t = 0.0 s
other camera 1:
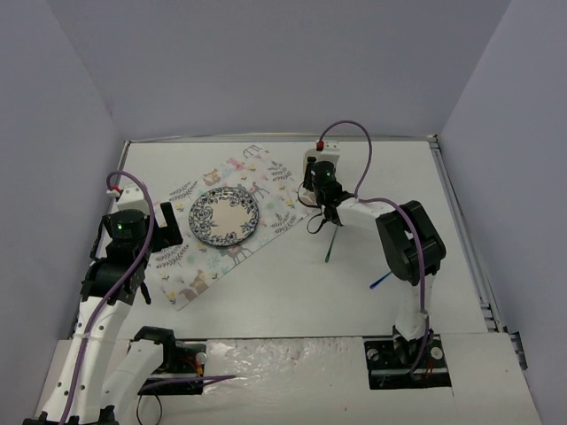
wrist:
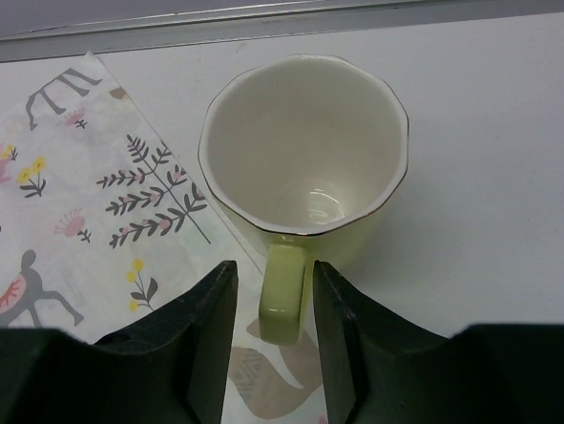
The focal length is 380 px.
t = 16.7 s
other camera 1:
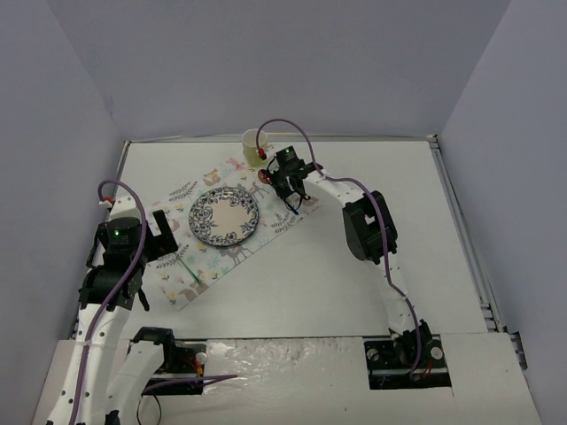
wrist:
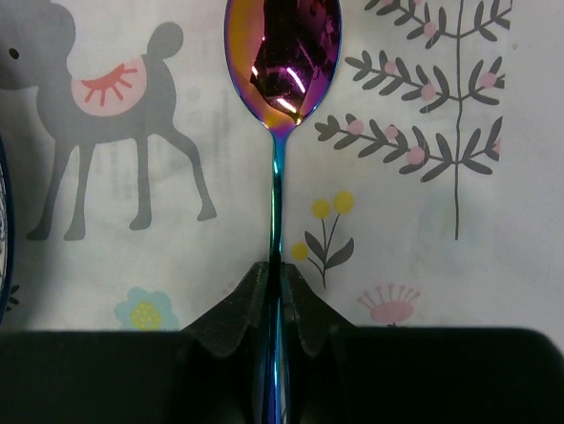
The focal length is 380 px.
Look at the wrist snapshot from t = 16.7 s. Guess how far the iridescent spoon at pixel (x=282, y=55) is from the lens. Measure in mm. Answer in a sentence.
I'd say 126 mm.
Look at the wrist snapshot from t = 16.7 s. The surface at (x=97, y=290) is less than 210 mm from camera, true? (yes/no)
Yes.
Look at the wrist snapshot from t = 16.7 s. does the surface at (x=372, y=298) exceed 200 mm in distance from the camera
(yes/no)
No.
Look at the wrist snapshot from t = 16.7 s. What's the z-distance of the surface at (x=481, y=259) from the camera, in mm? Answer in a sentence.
That's 152 mm.
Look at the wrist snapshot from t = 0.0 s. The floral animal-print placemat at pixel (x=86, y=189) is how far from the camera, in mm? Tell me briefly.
Looks like 276 mm.
